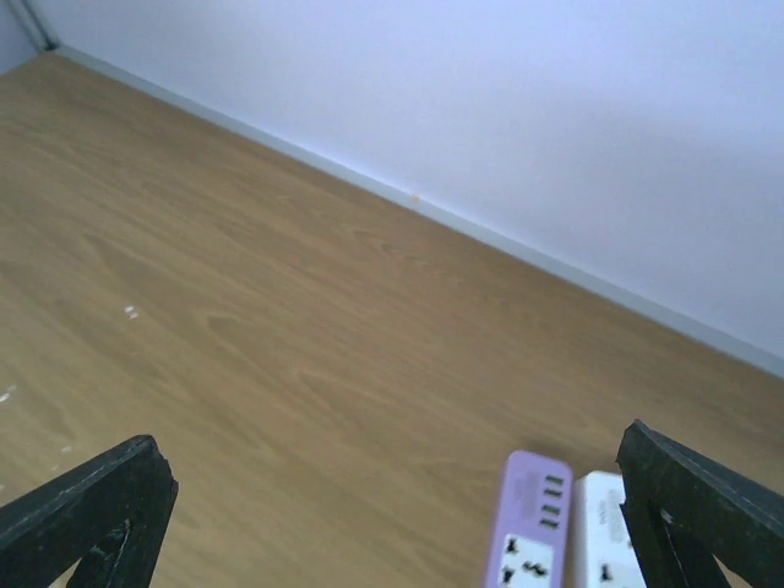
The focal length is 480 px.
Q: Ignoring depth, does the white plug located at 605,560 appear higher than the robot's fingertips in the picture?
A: no
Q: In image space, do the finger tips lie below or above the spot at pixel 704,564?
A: above
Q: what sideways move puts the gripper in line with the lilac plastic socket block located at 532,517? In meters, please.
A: 0.100 m to the right
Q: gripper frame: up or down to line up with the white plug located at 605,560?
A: down
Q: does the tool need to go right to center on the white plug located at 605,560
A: yes
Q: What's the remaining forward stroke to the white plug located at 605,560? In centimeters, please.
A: 14.4 cm
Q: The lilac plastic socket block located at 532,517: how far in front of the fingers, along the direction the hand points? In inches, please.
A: 6.6 in
